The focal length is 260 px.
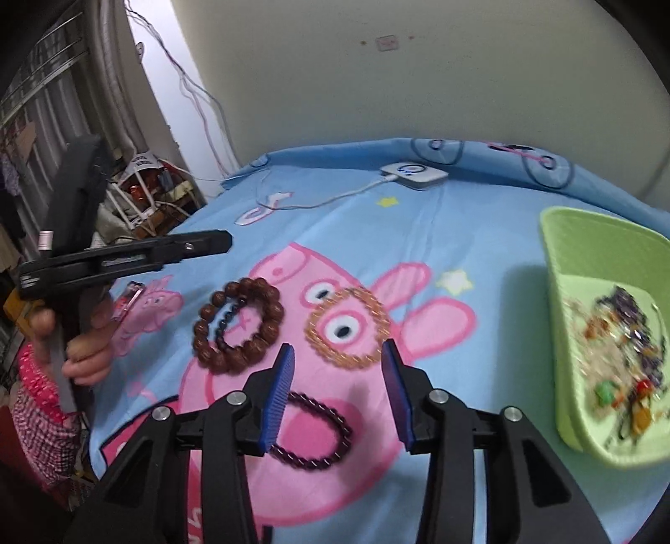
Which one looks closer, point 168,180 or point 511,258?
point 511,258

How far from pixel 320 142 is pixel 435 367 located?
46.0cm

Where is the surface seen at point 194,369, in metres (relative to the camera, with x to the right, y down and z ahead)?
(-0.123, 0.072, 0.188)

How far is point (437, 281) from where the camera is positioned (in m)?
0.184

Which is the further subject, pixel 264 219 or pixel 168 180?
pixel 168 180

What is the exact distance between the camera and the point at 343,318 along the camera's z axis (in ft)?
0.610

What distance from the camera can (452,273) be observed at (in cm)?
18.6

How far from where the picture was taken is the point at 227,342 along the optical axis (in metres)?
0.201

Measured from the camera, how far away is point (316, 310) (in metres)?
0.199

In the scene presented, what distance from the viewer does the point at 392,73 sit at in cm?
26.9

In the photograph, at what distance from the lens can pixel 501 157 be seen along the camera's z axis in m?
0.238

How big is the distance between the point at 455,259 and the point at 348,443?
15.9 cm

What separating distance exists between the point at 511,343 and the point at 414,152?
0.993ft

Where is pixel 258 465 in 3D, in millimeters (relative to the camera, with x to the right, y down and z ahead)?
(-46, 106, 119)

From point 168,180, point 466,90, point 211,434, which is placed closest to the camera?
point 211,434

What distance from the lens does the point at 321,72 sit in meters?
0.324

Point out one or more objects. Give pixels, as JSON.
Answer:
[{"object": "dark purple bracelet", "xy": [312, 431]}, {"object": "brown wooden bead bracelet", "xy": [239, 327]}, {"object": "gold bead bracelet", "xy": [350, 331]}, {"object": "green tray", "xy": [595, 239]}]

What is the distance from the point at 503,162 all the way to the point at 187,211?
0.769 m
